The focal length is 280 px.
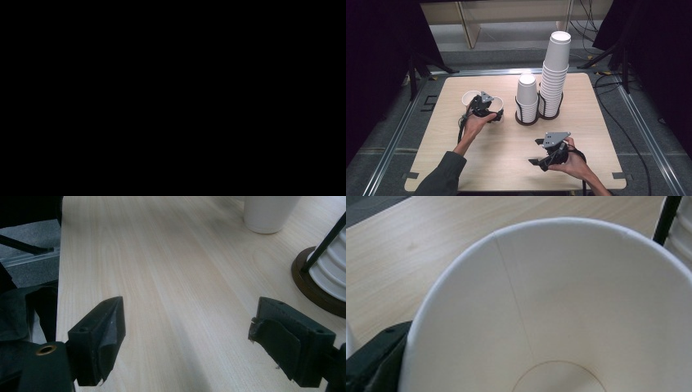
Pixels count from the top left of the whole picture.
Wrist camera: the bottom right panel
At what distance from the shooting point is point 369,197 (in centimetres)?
150.7

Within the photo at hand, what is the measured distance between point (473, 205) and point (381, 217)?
0.360 ft

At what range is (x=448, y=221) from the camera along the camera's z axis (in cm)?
30.2

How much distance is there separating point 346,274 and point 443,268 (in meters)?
0.103

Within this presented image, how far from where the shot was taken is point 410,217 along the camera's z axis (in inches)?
12.59

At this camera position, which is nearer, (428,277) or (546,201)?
(428,277)

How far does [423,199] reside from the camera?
1.104 feet

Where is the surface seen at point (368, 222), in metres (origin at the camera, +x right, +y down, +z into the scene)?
(-0.171, -0.081, 0.329)

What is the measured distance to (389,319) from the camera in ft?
0.776

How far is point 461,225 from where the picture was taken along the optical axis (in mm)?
294

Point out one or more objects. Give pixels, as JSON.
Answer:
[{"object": "paper cup", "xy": [564, 352]}]

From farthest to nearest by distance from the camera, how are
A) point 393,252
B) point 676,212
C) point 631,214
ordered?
1. point 393,252
2. point 631,214
3. point 676,212

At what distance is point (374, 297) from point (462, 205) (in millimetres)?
134

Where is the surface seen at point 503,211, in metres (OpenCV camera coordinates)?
(-0.016, -0.084, 0.295)

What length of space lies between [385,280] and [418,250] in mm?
43

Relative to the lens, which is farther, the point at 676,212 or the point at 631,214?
the point at 631,214

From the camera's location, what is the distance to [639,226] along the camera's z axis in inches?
9.66

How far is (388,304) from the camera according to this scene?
0.808ft
